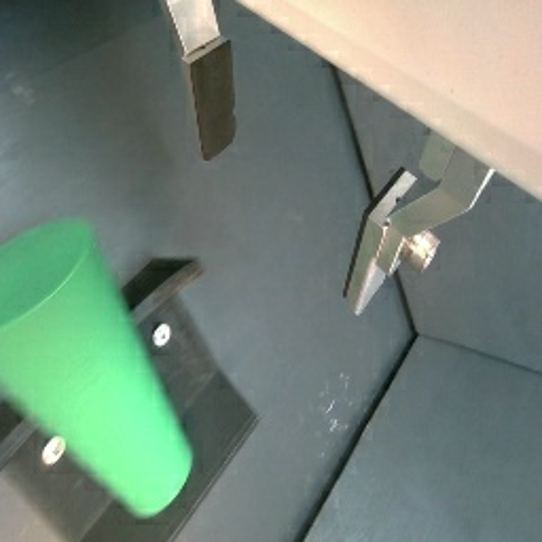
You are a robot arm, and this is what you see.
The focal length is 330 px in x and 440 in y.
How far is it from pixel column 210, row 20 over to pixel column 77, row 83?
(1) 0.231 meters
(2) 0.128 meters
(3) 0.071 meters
2
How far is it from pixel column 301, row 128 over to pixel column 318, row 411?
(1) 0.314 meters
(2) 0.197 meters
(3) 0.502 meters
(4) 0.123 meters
2
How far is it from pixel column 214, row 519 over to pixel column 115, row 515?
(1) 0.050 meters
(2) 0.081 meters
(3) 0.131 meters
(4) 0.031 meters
2
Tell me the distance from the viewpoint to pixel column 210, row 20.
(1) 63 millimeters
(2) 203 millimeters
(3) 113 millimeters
3
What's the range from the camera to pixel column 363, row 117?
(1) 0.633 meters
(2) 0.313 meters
2
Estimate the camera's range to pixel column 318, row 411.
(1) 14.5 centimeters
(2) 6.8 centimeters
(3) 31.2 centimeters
3
